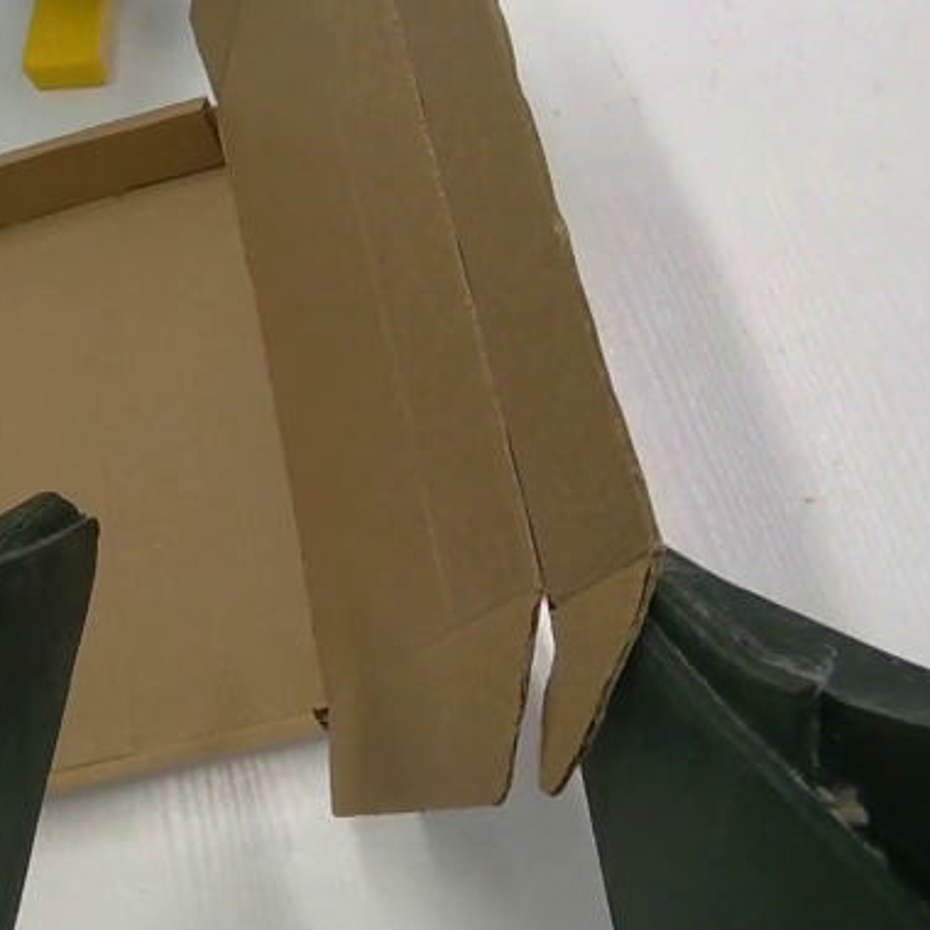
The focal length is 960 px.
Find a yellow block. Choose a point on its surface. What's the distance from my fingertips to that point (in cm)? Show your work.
Where the fingertips would meet: at (312, 524), depth ≈ 14.9 cm
Yellow block: at (72, 18), depth ≈ 36.6 cm
Forward = object depth - fingertip depth = 36.6 - 14.9 = 21.7 cm
Right of the fingertips ≈ -9.6 cm
Down from the fingertips ≈ -16.6 cm
Total distance = √(forward² + right² + down²) = √(21.7² + (-9.6)² + (-16.6)²) = 29.0 cm
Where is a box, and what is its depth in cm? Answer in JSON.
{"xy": [277, 326], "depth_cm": 28.4}
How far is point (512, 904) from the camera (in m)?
0.251
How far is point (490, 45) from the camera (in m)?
0.138
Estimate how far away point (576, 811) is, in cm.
25.5
